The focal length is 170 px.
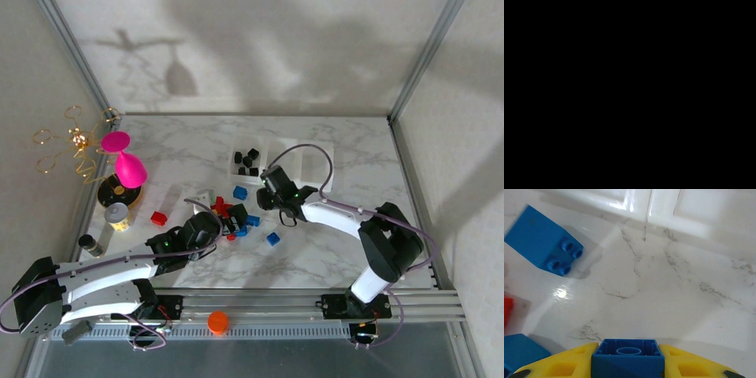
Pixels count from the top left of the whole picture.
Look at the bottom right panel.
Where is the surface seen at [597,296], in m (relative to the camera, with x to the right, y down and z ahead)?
(-0.026, 0.011, 0.138)

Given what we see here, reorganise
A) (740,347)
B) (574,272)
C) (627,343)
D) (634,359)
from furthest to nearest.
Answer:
(574,272) → (740,347) → (627,343) → (634,359)

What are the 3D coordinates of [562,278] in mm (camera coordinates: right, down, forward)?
(-56, -4, 144)

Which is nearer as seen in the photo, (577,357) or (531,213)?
(577,357)

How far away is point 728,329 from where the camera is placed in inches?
4.79

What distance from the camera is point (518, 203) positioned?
16.1 centimetres

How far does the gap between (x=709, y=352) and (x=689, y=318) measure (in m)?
0.027

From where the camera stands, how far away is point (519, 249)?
0.387 feet

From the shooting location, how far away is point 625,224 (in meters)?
0.143

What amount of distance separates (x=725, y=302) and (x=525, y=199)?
194mm

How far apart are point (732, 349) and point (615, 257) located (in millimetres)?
109

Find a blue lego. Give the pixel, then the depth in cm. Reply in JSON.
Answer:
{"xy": [627, 373], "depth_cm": 7.3}

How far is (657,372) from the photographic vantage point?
73 mm

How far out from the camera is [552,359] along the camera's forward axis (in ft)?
0.234

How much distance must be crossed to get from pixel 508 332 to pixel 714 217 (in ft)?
0.577

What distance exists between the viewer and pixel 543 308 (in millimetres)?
143

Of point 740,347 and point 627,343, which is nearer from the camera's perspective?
point 627,343

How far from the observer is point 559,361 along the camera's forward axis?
0.070 meters
